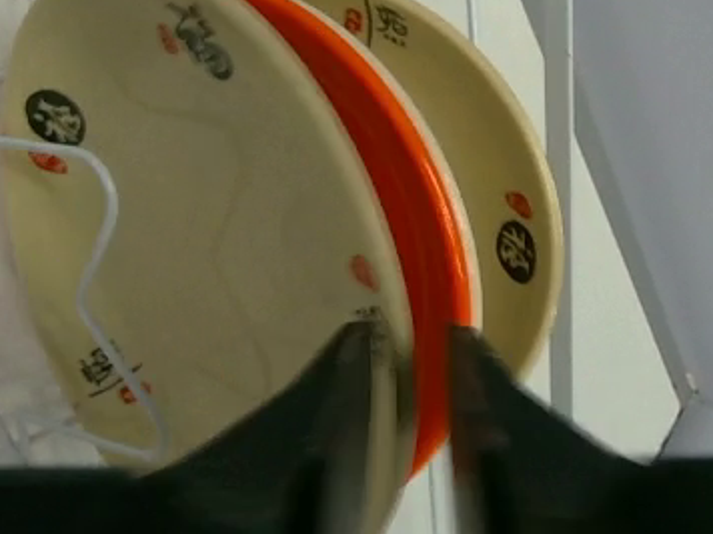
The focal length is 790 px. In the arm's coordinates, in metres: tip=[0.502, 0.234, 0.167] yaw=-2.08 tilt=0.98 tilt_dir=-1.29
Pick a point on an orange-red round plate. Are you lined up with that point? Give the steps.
Orange-red round plate: at (417, 201)
Going straight down, the gripper lands at: (394, 333)
Error right in the image ≈ 0.019 m
Error up in the image ≈ 0.021 m
Image right, in the arm's axes = (cos(yaw), sin(yaw)) = (cos(-2.08), sin(-2.08)) = (-0.487, -0.873)
Image up, in the arm's axes = (-sin(yaw), cos(yaw)) = (0.873, -0.487)
Move = error right × image right + error up × image up = 0.019 × (-0.487, -0.873) + 0.021 × (0.873, -0.487) = (0.009, -0.027) m
New position = tip + move = (0.502, 0.234) + (0.009, -0.027) = (0.511, 0.207) m
Distance to move = √(0.009² + (-0.027)²) = 0.028 m
Lined up (within 0.02 m)? 0.028 ≥ 0.02, so no
